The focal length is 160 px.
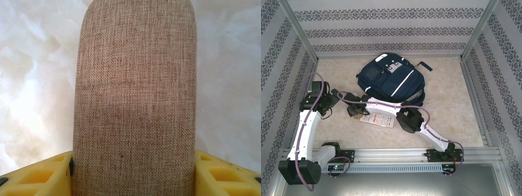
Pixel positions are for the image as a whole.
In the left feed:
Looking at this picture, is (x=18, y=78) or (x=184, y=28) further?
(x=18, y=78)

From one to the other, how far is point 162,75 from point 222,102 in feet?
0.178

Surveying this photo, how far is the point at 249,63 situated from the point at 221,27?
0.092 feet

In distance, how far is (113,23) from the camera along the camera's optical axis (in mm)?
75

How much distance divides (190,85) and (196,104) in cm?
3.6

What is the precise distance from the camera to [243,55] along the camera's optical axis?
9.9 cm

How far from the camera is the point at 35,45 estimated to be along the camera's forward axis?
121mm

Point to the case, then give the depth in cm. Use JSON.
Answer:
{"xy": [134, 98], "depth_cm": 7.1}

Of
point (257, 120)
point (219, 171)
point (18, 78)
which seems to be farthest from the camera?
point (18, 78)

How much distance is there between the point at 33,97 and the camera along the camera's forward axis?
12.1 cm

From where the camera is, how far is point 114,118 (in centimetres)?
7.1

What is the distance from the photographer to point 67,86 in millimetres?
116

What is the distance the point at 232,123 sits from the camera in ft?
0.324

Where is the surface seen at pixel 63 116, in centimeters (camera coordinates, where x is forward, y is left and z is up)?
(11.7, 4.9, -1.2)

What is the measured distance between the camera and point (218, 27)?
0.332 feet

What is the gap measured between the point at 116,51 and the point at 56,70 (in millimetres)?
67

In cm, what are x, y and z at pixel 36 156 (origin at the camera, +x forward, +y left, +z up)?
(12.0, 7.1, -4.3)

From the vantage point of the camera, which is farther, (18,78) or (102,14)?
(18,78)
